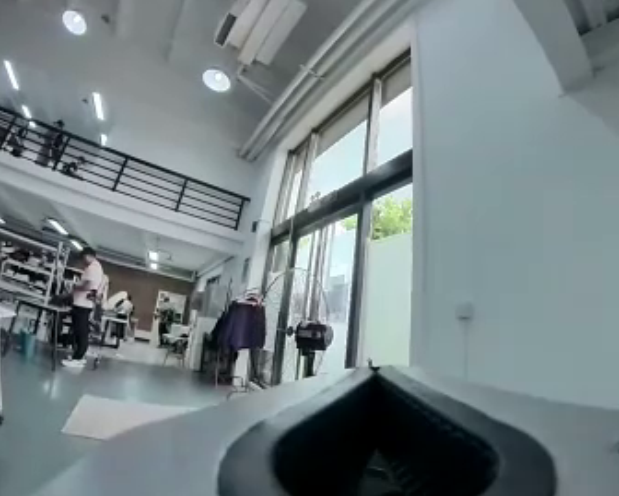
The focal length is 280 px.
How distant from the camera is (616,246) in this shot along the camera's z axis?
73.6 cm

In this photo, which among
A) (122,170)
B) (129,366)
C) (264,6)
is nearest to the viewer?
(264,6)

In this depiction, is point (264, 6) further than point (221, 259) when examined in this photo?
No

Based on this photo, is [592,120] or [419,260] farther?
[419,260]

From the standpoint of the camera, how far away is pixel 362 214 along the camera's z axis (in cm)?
289.4

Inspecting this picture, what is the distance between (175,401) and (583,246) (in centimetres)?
406.2

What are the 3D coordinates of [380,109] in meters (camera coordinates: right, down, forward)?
(0.872, -1.807, 3.284)

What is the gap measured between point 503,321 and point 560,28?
1463mm

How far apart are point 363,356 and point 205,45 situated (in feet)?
19.59

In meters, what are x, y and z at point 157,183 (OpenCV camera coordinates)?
(-3.155, -1.270, 5.512)

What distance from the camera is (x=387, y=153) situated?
2.90 m

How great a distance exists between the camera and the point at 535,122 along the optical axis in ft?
3.79

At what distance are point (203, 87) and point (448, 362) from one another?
693.2 centimetres

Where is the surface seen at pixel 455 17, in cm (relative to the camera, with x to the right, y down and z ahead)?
(129.6, -222.1, 191.3)

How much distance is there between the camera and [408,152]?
242.2 cm

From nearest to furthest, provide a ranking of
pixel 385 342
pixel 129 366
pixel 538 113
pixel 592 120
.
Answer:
pixel 592 120 → pixel 538 113 → pixel 385 342 → pixel 129 366

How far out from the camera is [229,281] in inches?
229.86

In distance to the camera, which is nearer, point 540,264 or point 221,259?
point 540,264

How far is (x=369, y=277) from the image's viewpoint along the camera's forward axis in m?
2.65

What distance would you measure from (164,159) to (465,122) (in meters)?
5.86

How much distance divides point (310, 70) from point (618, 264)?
179.10 inches

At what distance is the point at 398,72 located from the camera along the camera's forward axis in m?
3.18

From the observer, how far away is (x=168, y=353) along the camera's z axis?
20.135 feet
